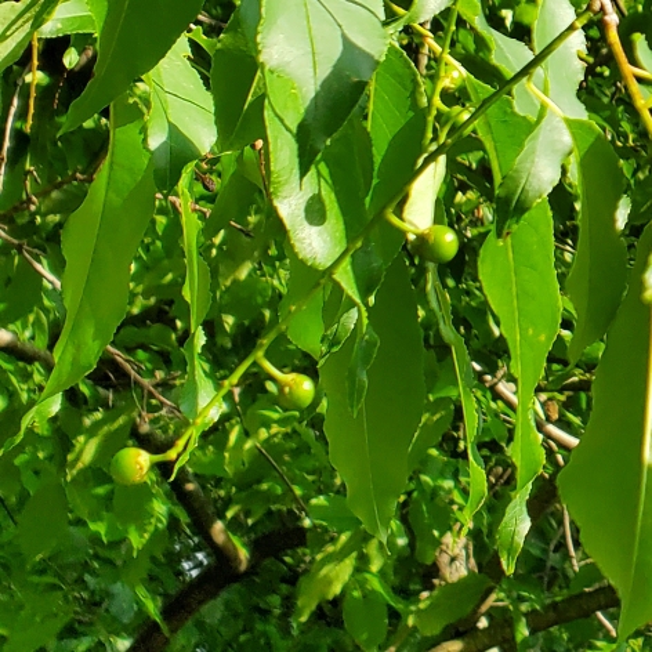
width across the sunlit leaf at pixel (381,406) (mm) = 19
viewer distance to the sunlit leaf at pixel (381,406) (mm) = 258
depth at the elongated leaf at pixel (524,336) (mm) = 256
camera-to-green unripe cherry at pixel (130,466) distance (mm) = 255
